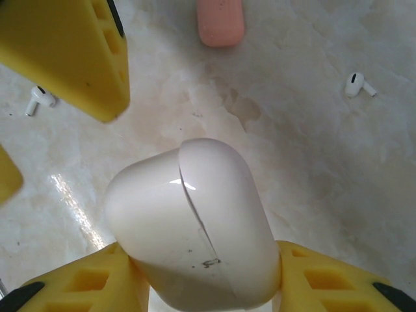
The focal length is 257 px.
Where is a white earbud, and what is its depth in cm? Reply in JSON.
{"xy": [40, 99], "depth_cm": 24.6}
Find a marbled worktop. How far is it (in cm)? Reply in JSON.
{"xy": [312, 162], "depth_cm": 24.6}
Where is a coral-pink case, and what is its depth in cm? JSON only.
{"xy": [221, 22], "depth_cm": 24.2}
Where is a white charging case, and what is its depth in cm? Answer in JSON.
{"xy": [195, 227], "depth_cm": 6.2}
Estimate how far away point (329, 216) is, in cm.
23.9
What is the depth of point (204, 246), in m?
0.064
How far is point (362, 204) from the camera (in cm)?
24.1
